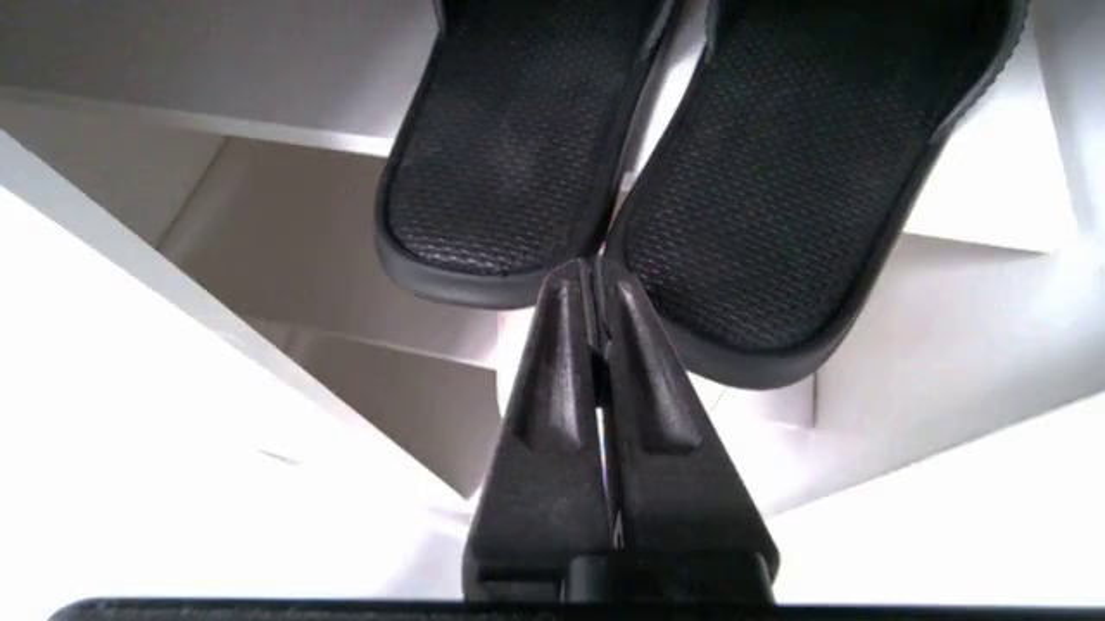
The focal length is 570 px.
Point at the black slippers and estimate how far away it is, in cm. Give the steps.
Location: (517, 156)
Edge pixels: (414, 103), (618, 172)
Size in the image = sqrt((618 - 414)**2 + (172 - 103)**2) = 215 px
Actual size ~ 8.3 cm
Depth = focal length * actual size / size in the image = 570 * 8.3 / 215 = 22.0 cm
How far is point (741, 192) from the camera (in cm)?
18.8
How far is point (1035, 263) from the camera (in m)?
0.18
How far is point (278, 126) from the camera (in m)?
0.23
